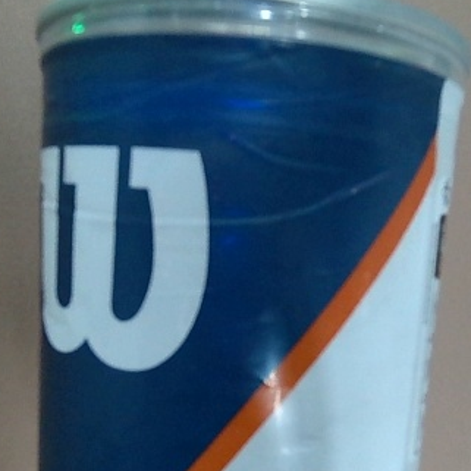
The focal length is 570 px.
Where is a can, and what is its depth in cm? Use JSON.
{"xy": [248, 137], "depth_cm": 7.6}
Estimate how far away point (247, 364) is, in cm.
8.1
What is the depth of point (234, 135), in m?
0.076
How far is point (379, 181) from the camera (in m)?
0.082
